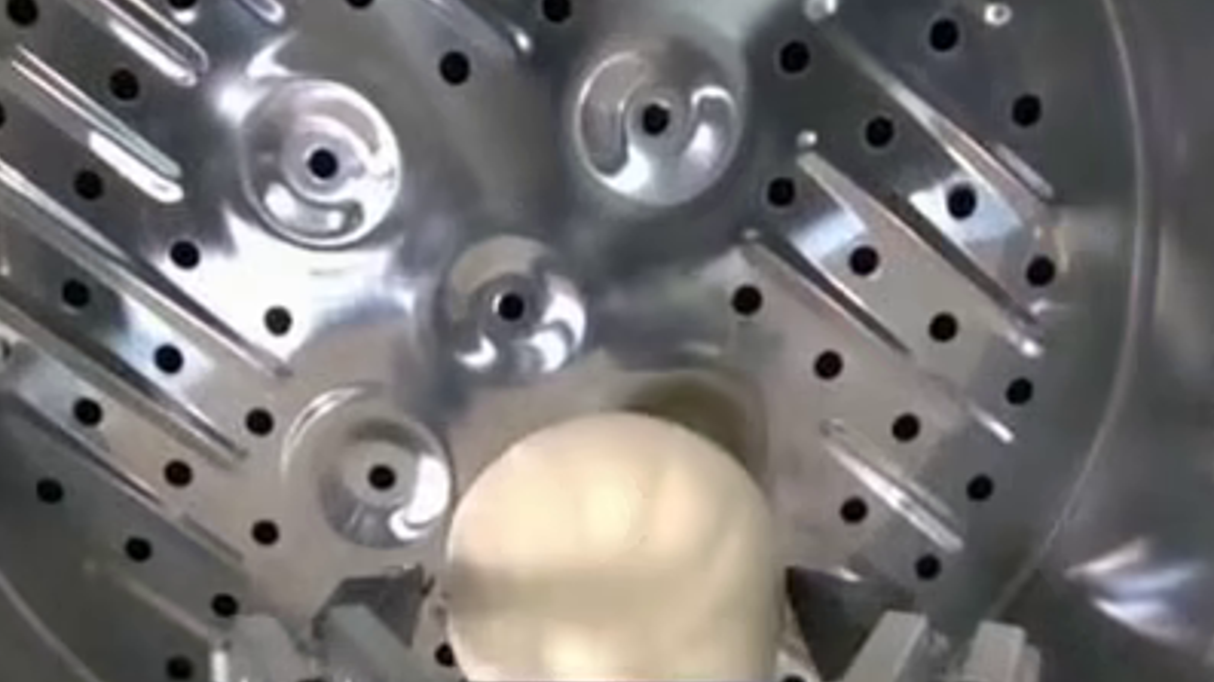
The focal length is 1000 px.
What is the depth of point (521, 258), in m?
0.224
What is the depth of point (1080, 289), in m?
0.224
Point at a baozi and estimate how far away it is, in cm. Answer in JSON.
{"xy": [613, 552], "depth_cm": 23.5}
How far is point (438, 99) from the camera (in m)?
0.215
